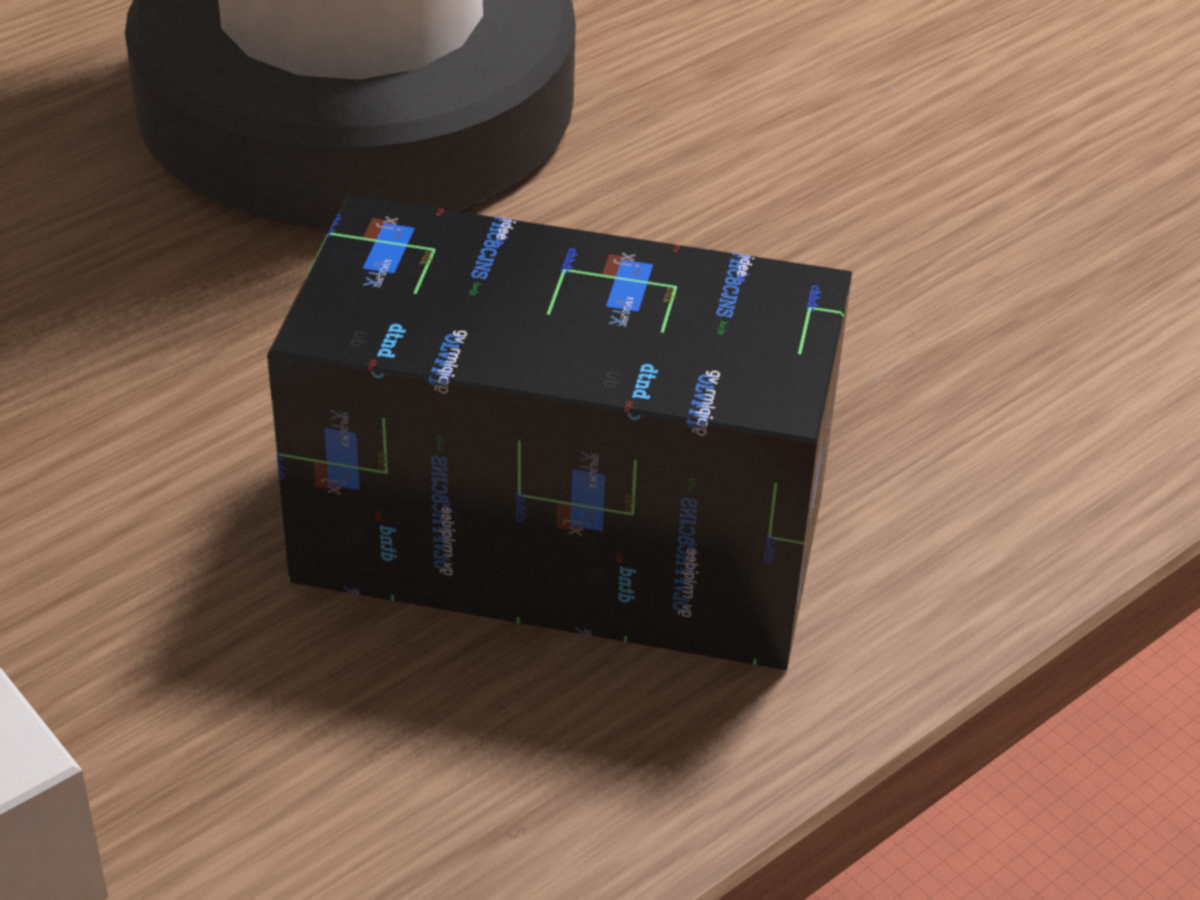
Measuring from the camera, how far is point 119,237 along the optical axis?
0.616 m

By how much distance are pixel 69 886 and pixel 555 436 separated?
0.137 meters

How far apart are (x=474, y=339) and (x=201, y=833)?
12.1 centimetres

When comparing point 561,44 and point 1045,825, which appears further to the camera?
point 1045,825

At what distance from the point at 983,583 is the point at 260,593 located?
6.83 inches

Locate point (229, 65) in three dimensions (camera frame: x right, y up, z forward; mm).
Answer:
(-105, 109, 619)

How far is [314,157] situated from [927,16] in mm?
228

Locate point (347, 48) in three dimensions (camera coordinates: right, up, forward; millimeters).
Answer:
(-71, 112, 609)

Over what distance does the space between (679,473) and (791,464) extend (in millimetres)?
25

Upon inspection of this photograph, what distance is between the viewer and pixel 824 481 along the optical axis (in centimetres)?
55.1

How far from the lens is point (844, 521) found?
0.541 m

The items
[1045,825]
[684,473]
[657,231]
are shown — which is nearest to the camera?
[684,473]

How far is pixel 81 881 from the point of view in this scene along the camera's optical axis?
0.442 meters

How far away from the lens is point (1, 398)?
1.853 feet

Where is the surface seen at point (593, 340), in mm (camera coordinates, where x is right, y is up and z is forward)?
(-1, 24, 476)

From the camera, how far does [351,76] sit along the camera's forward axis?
615 mm

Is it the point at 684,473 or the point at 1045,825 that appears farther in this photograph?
the point at 1045,825

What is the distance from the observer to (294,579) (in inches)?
20.38

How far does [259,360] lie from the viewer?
57.9 centimetres

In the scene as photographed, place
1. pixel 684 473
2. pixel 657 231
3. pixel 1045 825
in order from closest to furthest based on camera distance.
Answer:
1. pixel 684 473
2. pixel 657 231
3. pixel 1045 825

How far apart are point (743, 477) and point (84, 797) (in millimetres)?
151

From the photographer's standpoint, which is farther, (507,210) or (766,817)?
(507,210)

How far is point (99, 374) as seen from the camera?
22.56 inches
